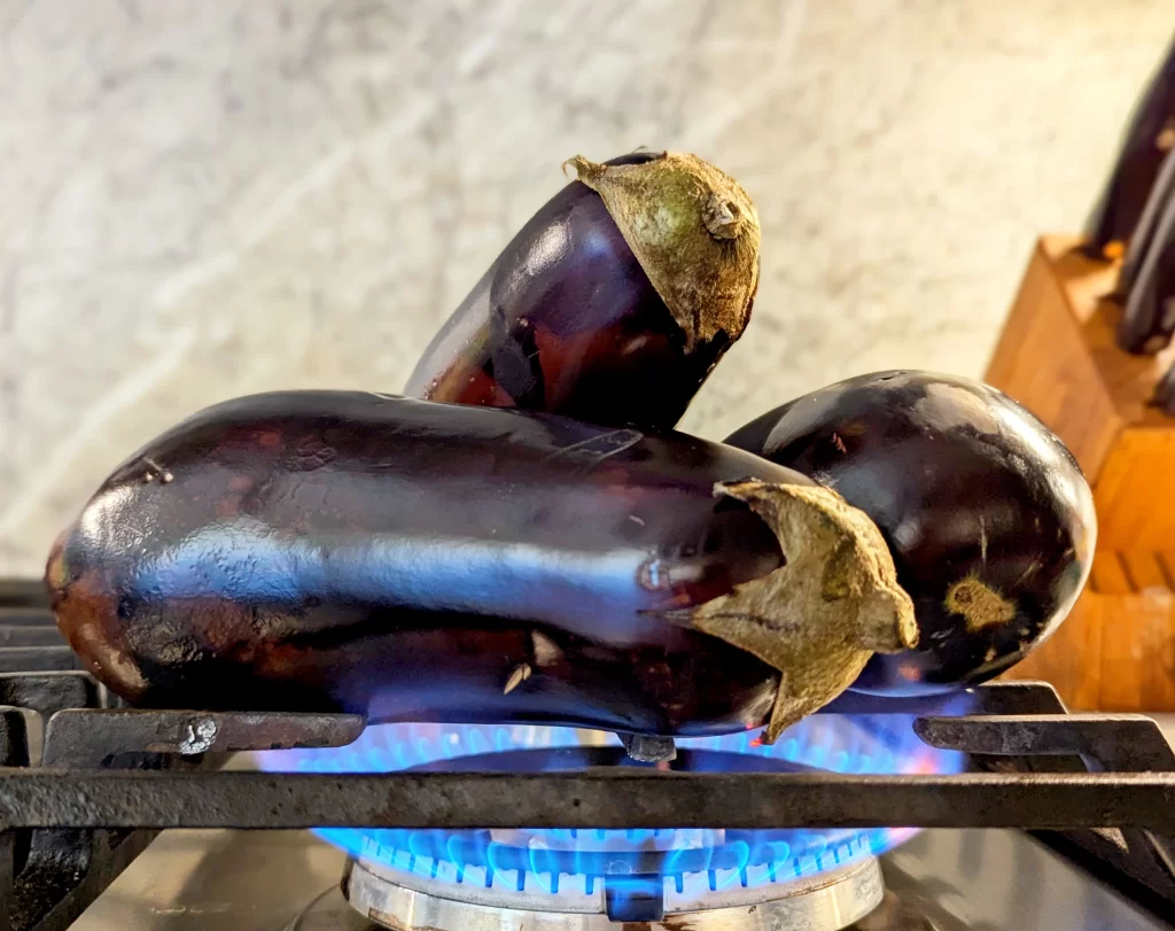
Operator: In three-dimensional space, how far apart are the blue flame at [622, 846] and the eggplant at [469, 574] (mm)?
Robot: approximately 86 mm
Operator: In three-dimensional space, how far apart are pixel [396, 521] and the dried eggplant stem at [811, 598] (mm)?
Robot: approximately 101 mm
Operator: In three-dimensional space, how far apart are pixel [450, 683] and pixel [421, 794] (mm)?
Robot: approximately 37 mm
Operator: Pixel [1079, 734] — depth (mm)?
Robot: approximately 410 mm
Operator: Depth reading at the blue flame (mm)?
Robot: approximately 398 mm
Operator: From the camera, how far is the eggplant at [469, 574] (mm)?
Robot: approximately 370 mm
